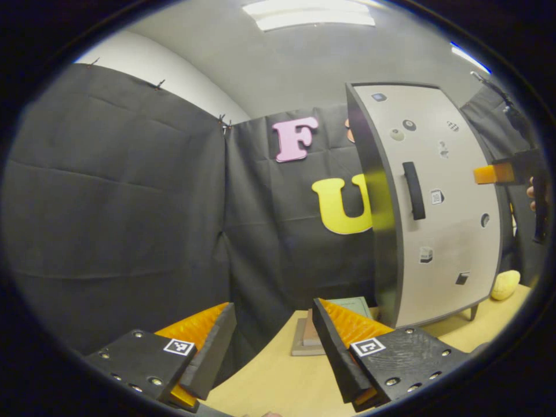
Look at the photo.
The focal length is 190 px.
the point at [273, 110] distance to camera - 258.1 cm.
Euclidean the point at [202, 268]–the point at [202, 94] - 194.8 cm.
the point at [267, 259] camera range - 97.4 cm.
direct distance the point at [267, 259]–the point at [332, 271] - 35.6 cm.
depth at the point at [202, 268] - 82.2 cm.
